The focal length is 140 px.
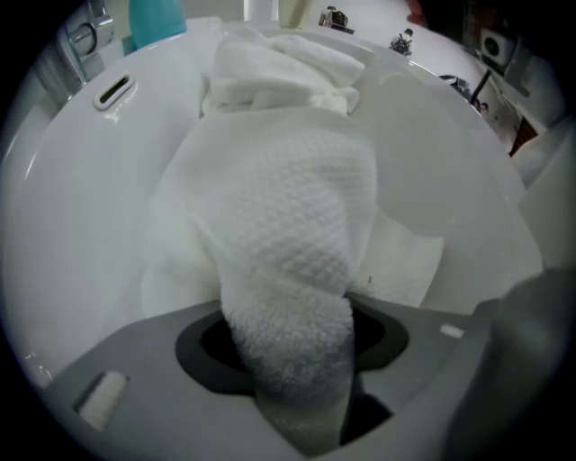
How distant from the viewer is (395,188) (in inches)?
6.48

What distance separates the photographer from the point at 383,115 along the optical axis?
0.164 metres

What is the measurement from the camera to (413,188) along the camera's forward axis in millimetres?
154

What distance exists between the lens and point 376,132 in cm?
16.9

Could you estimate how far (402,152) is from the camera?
158 mm

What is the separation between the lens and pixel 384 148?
16.8 cm

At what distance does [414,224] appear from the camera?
152 millimetres

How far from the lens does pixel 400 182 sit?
0.531 feet
